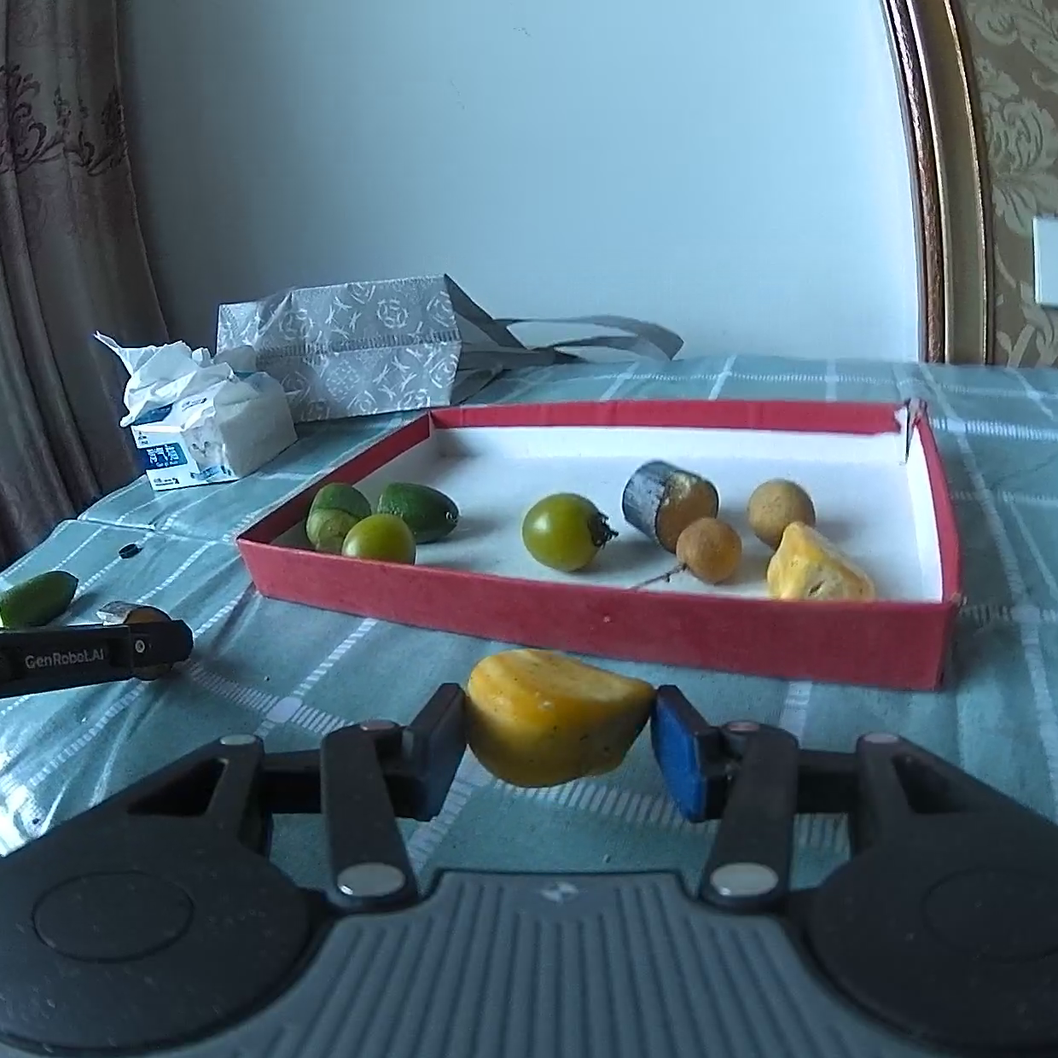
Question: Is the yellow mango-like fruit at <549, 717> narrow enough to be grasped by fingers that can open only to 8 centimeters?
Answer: Yep

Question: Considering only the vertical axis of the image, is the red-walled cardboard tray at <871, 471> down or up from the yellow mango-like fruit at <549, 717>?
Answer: up

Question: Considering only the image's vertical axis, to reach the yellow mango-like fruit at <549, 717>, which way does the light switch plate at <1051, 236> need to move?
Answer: down

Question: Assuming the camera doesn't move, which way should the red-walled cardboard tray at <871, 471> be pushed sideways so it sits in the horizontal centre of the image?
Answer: left

